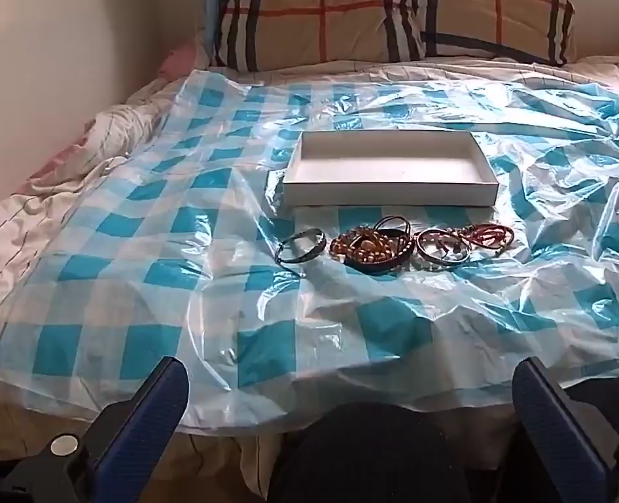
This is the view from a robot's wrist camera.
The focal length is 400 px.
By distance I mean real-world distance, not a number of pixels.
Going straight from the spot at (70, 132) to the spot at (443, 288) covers 37.8 in.
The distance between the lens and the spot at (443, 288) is 15.0 in.
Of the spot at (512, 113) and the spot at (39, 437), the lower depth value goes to the spot at (39, 437).
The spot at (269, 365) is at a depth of 12.7 in.
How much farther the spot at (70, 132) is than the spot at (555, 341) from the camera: 23.4 in.
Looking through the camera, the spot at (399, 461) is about 8.8 in away.
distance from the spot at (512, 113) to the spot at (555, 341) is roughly 27.4 in
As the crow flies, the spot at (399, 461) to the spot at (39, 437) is 14.4 in.
